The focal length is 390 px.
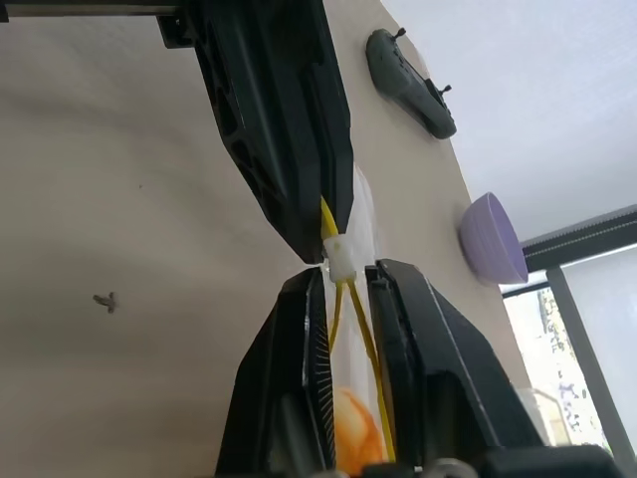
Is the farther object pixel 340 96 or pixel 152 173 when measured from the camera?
pixel 152 173

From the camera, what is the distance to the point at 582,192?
0.85m

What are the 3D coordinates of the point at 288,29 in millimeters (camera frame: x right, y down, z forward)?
(-7, -55, 104)

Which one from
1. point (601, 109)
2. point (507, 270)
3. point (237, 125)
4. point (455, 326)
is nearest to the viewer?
point (455, 326)

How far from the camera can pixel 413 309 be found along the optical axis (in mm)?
71

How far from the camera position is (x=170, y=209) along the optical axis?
16.7 cm

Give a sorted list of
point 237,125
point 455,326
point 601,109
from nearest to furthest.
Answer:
1. point 455,326
2. point 237,125
3. point 601,109

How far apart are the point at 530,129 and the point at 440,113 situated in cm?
41.1

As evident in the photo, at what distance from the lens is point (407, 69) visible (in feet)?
1.54

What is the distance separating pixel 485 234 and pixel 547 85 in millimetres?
513

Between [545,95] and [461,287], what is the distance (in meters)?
0.54

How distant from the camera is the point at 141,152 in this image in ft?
0.54

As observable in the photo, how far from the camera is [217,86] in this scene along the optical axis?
108 millimetres

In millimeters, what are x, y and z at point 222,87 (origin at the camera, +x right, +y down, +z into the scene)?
(-25, -41, 106)

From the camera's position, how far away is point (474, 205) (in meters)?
0.52

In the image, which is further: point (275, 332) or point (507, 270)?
point (507, 270)

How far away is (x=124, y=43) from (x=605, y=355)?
1.15 m

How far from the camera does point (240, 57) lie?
10.0 cm

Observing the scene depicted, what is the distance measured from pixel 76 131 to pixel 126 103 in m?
0.03

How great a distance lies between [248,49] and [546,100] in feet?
2.90

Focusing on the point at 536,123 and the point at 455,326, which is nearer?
the point at 455,326

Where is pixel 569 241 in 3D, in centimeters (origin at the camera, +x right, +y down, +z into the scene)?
(58.6, 0.8, 90.8)

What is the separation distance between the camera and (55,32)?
0.485 ft
